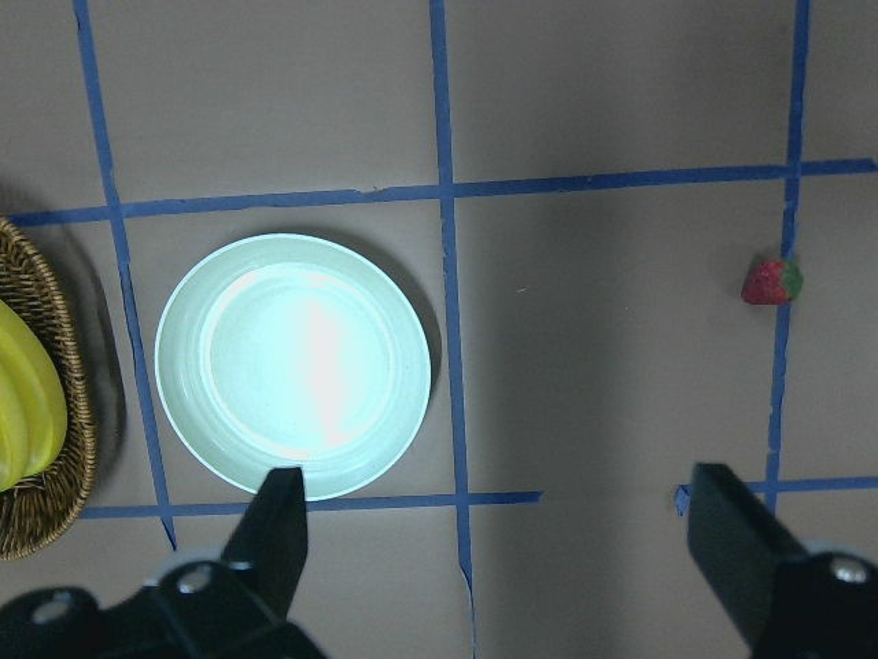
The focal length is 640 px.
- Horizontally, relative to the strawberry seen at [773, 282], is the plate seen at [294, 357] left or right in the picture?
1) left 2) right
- 1
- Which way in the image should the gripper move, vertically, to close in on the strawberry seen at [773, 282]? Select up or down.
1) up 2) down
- 1
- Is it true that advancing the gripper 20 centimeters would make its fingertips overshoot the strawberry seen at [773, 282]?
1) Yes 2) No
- 2
